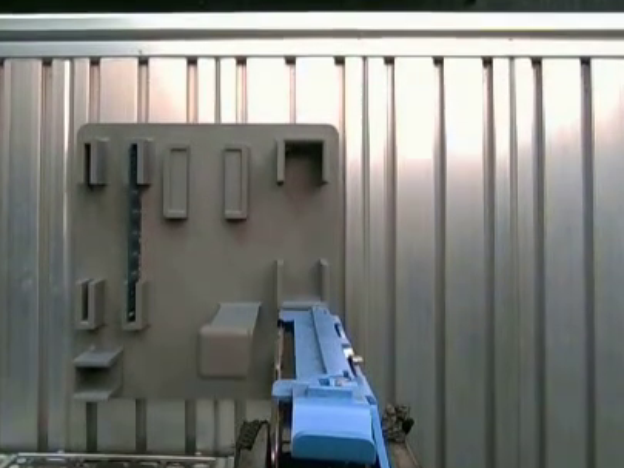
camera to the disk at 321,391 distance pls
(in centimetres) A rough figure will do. 15 cm.
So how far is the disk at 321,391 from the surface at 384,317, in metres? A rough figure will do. 0.35 m.
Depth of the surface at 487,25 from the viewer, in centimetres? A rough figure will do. 48 cm.
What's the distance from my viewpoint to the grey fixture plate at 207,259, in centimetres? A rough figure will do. 48 cm.
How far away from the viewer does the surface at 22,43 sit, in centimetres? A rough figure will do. 47 cm.
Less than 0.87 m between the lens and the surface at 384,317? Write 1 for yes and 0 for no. 1
